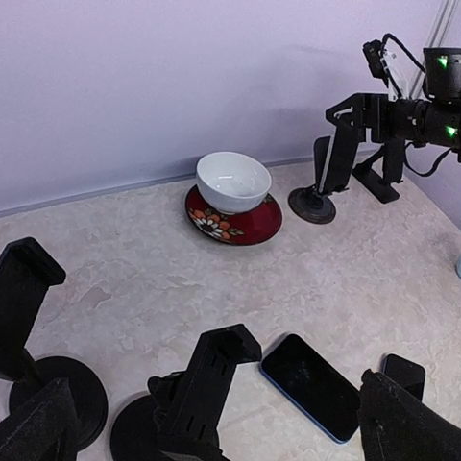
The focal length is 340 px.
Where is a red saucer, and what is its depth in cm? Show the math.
Pixel: (255, 226)
Edge pixels: (187, 213), (280, 222)
Size in pixels = sqrt((280 - 187)^2 + (222 - 213)^2) = 93 px
True size ≈ 15.1 cm
Depth = focal length * true size / size in pixels = 340 * 15.1 / 93 = 55.2 cm
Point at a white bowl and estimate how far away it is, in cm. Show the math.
Pixel: (234, 182)
Edge pixels: (197, 182), (271, 182)
Size in pixels = 271 - 197 = 74 px
True size ≈ 11.7 cm
Depth = focal length * true size / size in pixels = 340 * 11.7 / 74 = 53.8 cm
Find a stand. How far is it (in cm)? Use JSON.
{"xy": [170, 423], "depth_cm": 13.3}
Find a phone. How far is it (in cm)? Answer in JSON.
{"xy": [309, 381], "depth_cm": 37.0}
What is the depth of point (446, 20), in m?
0.581
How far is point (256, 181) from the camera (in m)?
0.550
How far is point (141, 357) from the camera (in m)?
0.371
